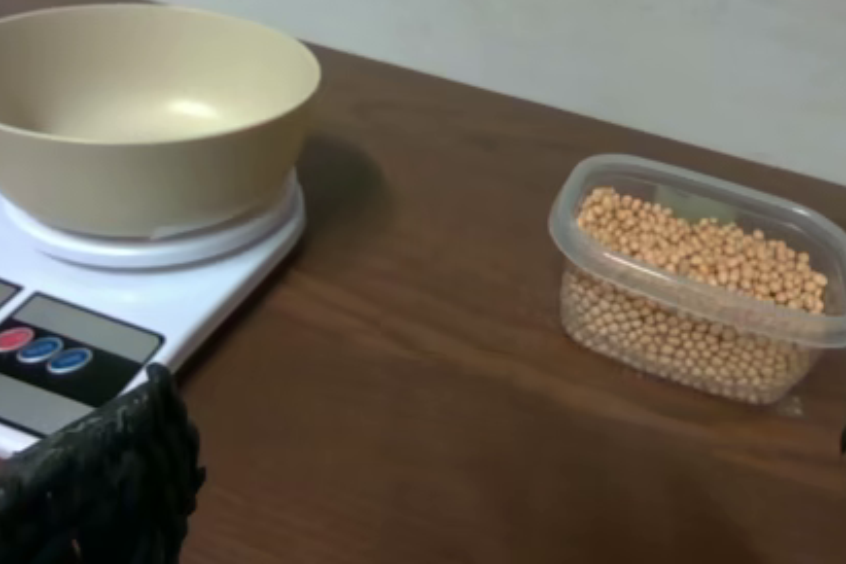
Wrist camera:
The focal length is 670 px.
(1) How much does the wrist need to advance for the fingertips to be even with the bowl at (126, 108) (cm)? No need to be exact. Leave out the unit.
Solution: 30
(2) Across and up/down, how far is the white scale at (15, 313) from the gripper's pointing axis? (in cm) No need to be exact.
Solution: 21 left and 10 down
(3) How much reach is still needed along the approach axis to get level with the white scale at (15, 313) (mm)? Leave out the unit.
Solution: 163
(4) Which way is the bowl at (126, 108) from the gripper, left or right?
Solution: left
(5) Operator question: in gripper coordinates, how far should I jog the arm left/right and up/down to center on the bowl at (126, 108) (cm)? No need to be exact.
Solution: 22 left and 5 down
